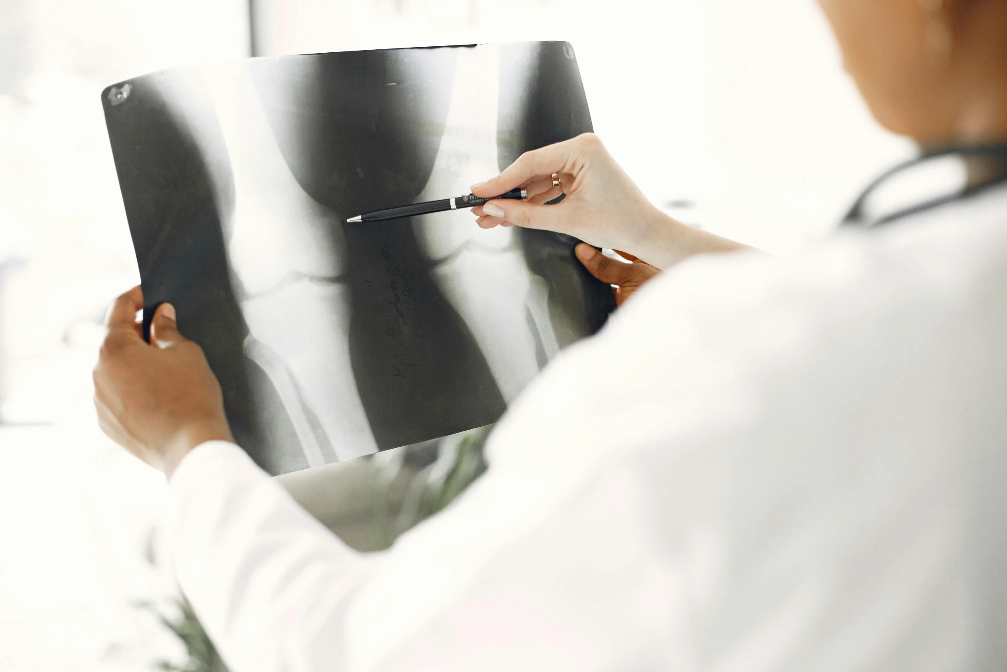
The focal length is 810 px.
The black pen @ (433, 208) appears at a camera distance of 20.6 inches.
